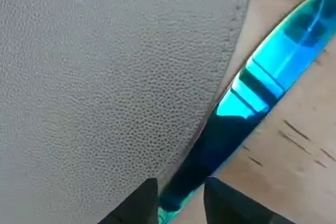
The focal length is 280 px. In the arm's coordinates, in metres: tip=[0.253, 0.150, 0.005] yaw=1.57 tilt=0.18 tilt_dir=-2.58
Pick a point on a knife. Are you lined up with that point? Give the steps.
Knife: at (264, 86)
Where the gripper would land: (179, 177)
Gap right in the image ≈ 0.032 m
Gap up in the image ≈ 0.039 m
Image right, in the arm's axes = (cos(yaw), sin(yaw)) = (cos(1.57), sin(1.57)) = (0.001, 1.000)
Image up, in the arm's axes = (-sin(yaw), cos(yaw)) = (-1.000, 0.001)
Move = gap right * image right + gap up * image up = 0.032 * (0.001, 1.000) + 0.039 * (-1.000, 0.001) = (-0.039, 0.032) m
New position = tip + move = (0.253, 0.150) + (-0.039, 0.032) = (0.214, 0.182) m
Length of the move = sqrt((-0.039)^2 + 0.032^2) = 0.050 m
Lined up (within 0.02 m)? 0.050 >= 0.02, so no
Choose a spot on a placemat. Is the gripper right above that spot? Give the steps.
Placemat: at (31, 95)
Where the gripper would land: (179, 177)
Gap right in the image ≈ -0.066 m
Gap up in the image ≈ 0.035 m
Image right, in the arm's axes = (cos(yaw), sin(yaw)) = (cos(1.57), sin(1.57)) = (0.001, 1.000)
Image up, in the arm's axes = (-sin(yaw), cos(yaw)) = (-1.000, 0.001)
Move = gap right * image right + gap up * image up = -0.066 * (0.001, 1.000) + 0.035 * (-1.000, 0.001) = (-0.035, -0.066) m
New position = tip + move = (0.253, 0.150) + (-0.035, -0.066) = (0.218, 0.084) m
Length of the move = sqrt((-0.035)^2 + (-0.066)^2) = 0.075 m
Lined up (within 0.02 m)? 0.075 >= 0.02, so no
